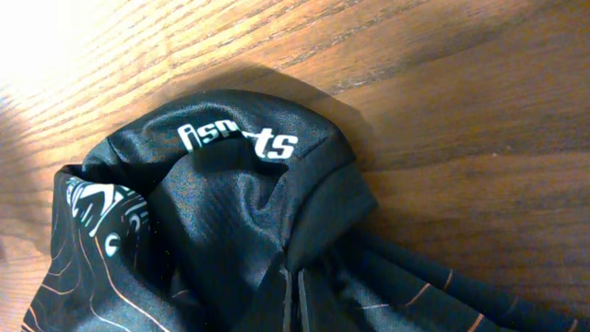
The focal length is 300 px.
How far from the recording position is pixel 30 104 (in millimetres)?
216

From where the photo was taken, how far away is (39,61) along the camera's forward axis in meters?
0.20

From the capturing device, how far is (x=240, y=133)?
0.353 ft

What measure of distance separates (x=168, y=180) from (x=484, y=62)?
10.7 cm

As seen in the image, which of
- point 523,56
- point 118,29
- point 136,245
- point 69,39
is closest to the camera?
point 523,56

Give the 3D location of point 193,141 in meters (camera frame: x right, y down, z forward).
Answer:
(-0.037, -0.009, 0.112)

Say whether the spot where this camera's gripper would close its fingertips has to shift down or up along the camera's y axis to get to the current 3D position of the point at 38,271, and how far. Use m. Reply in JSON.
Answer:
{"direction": "down", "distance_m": 0.048}

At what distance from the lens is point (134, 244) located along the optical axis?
10.0cm

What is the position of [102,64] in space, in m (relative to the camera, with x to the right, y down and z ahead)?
(-0.108, -0.057, 0.169)

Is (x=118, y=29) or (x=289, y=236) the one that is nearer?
(x=289, y=236)

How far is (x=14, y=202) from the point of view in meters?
0.24

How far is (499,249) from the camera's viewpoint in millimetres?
84

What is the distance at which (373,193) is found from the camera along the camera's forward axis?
0.328 feet

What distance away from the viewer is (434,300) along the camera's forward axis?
0.279ft

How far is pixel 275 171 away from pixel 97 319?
73 millimetres

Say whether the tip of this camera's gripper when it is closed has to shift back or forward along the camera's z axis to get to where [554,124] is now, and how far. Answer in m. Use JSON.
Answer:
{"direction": "back", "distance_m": 0.018}

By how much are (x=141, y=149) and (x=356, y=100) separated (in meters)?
0.09

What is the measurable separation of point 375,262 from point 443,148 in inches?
1.58

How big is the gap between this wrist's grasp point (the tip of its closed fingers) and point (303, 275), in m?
0.02

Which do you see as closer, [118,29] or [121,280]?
[121,280]

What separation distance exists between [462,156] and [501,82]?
0.073 feet

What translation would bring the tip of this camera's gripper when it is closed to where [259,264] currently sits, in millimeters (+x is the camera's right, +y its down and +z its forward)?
(-11, -1, 6)

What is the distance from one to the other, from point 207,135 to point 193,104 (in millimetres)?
12

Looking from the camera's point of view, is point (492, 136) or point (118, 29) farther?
point (118, 29)

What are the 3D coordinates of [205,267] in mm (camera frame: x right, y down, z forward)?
(-30, 35, 102)

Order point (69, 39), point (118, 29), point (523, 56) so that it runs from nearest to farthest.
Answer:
point (523, 56), point (118, 29), point (69, 39)

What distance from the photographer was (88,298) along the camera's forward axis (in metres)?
0.10
